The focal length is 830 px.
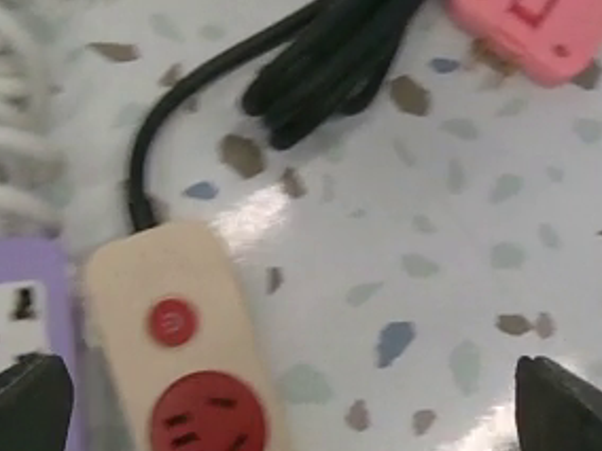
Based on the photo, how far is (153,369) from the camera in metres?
0.258

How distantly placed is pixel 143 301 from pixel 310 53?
9.7cm

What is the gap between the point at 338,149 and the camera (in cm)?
31.6

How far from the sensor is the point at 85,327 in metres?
0.286

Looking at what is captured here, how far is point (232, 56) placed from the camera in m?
0.312

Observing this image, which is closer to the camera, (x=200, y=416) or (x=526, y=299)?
(x=200, y=416)

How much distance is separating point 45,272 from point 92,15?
10.8 cm

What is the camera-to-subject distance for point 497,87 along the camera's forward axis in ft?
1.093

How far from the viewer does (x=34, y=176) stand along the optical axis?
0.277 meters

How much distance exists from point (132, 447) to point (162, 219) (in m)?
0.080

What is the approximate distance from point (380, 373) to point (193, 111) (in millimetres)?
119

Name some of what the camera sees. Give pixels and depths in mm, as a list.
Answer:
- beige power strip (217, 443): 253 mm

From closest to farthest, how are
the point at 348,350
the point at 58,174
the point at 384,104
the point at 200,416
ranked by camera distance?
the point at 200,416
the point at 58,174
the point at 348,350
the point at 384,104

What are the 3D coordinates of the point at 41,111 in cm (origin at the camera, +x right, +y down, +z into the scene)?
(-8.6, -3.8, 27.9)

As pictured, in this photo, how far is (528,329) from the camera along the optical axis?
31.3cm

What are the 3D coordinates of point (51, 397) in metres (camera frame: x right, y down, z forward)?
(-0.042, 0.029, 0.139)

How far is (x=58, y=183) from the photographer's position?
29.6 centimetres

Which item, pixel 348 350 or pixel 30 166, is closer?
pixel 30 166
